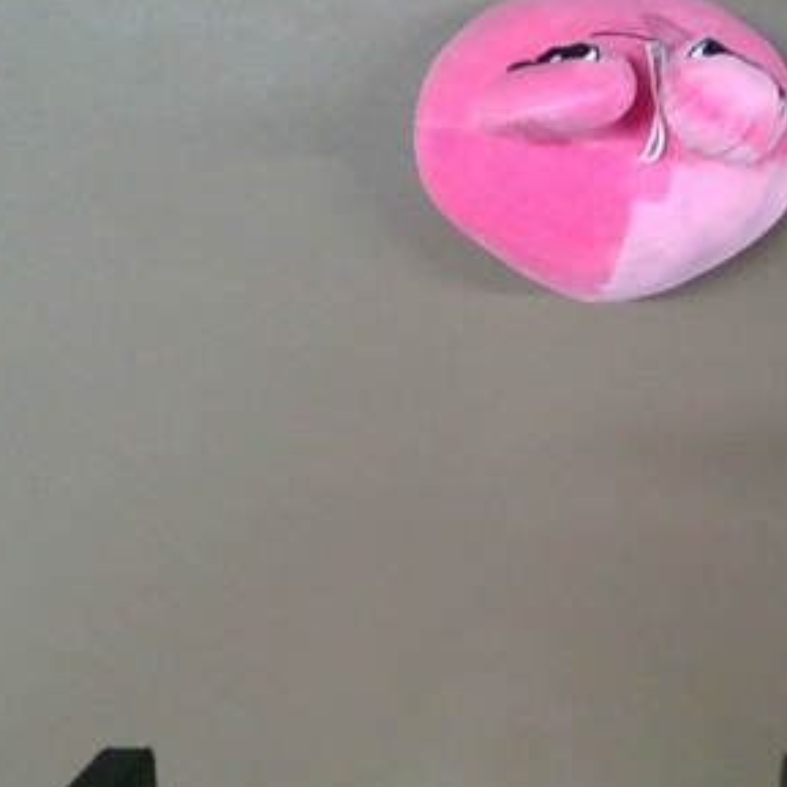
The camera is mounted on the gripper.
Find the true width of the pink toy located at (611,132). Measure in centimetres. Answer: 16.6 centimetres
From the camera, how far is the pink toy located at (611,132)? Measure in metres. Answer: 0.421 metres
